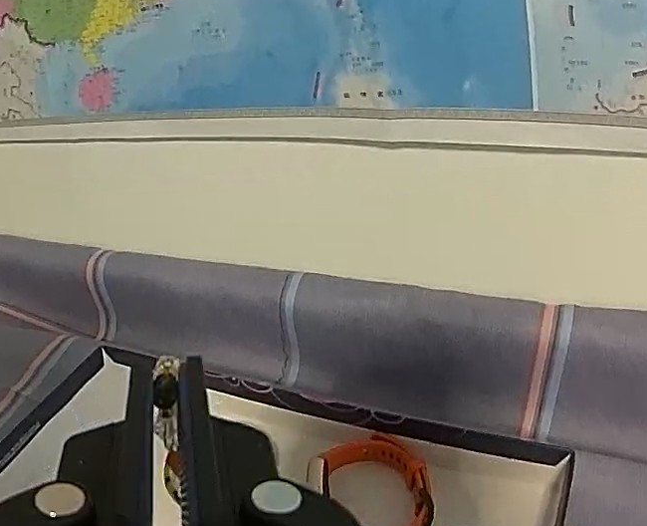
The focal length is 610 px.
Prompt: depth from camera for the spot at pixel <103, 378>
I need it in centimetres. Format: JSON
Response: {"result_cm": 38.1}

Prompt: Work out whether the spot at pixel <323, 158> or the spot at pixel <501, 475> is the more distant one. Format: JSON
Response: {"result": "spot at pixel <323, 158>"}

Prompt: distance from camera to the spot at pixel <353, 127> (centimetres)? Format: JSON
Response: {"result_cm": 33.1}

Prompt: What's the camera's distance to the spot at pixel <529, 397> (centimetres)? Format: JSON
Response: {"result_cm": 35.2}

Prompt: The spot at pixel <365, 425> is less than 13 centimeters from camera, true? Format: JSON
Response: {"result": false}

